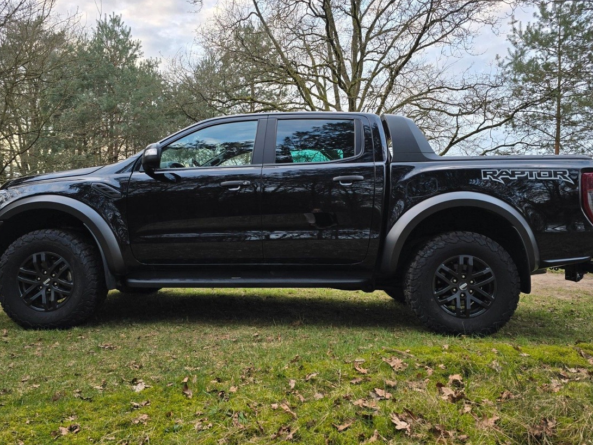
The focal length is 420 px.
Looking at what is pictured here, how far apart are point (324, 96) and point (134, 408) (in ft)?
42.4

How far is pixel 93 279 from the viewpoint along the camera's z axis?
3716mm

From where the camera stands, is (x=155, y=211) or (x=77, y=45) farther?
(x=77, y=45)

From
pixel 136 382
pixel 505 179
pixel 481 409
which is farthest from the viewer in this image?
pixel 505 179

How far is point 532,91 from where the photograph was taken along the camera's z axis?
12866mm

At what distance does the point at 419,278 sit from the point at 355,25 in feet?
38.7

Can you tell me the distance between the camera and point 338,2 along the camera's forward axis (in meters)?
13.1

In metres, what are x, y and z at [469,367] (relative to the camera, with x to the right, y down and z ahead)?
(1.05, 0.88, 2.57)

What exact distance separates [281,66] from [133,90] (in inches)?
330

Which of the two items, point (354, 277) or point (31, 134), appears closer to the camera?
point (354, 277)

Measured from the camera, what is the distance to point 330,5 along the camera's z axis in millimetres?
13141

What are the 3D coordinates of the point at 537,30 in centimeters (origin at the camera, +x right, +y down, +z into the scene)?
(852, -679, 1499)

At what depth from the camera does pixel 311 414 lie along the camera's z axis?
6.96 feet

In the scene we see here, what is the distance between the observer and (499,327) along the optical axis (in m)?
3.45

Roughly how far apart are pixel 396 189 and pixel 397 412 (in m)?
1.94

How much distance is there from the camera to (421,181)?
3.55 metres

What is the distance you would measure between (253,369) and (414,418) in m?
1.06

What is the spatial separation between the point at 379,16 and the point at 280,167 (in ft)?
37.9

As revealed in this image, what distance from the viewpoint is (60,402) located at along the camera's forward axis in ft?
7.56

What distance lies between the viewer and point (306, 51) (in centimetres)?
1350

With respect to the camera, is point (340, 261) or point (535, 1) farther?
point (535, 1)

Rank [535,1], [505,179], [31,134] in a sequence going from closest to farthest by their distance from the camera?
[505,179] → [31,134] → [535,1]

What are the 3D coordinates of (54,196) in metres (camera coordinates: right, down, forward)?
(-2.19, -0.24, 3.81)
